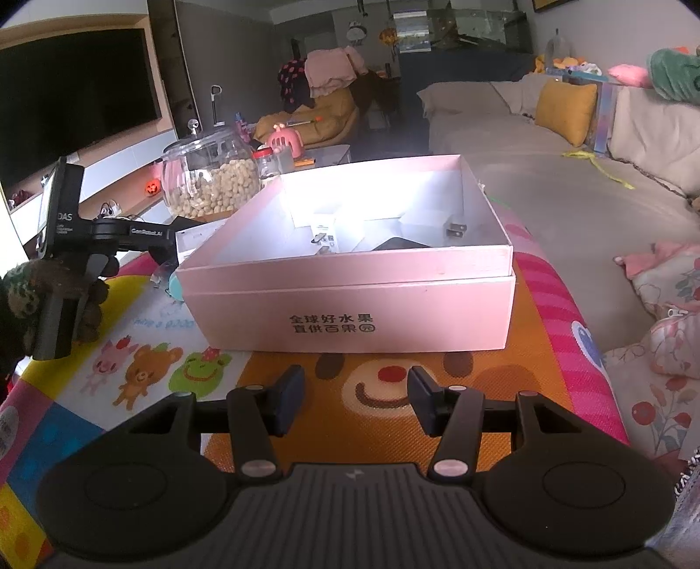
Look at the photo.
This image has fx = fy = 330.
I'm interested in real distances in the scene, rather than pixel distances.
Question: Measure the spot at pixel column 572, row 100 to the spot at pixel column 349, row 96, straight line. No need to be exact.
Answer: 1.7 metres.

Question: Distance to the spot at pixel column 349, row 96 exceeds distance to the spot at pixel column 572, row 100 by how much? No need to be exact.
Answer: 1.3 metres.

Question: Camera distance of the spot at pixel column 256, row 114? No need to be exact.
Answer: 3.7 metres.

Question: Estimate how far from the lens the spot at pixel column 506, row 79 is. No need to be exact.
Answer: 1.7 metres.

